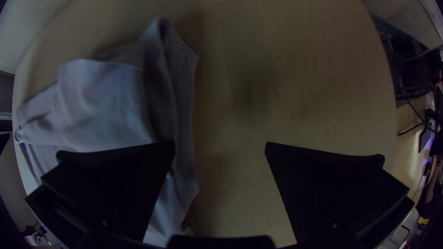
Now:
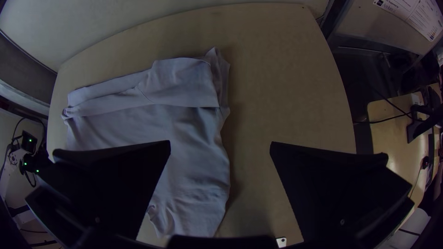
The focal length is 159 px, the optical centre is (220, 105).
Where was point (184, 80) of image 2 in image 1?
[98, 109]
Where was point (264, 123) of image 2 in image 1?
[272, 192]
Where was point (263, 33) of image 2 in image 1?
out of view
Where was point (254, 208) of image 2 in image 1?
out of view
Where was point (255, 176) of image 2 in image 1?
out of view
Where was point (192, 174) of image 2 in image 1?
out of view
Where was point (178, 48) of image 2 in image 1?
[105, 30]
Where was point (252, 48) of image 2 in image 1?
[249, 16]
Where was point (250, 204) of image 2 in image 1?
out of view
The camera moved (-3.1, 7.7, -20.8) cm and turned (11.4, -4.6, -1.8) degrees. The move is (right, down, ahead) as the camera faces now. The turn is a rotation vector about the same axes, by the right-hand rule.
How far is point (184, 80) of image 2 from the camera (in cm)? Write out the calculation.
Same point in image 1: (98, 109)
Lens distortion: too large to triangulate
Estimated depth ≈ 33.3 cm
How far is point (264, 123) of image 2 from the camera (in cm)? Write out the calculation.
Same point in image 1: (272, 192)
Lens distortion: too large to triangulate
Estimated depth ≈ 32.0 cm
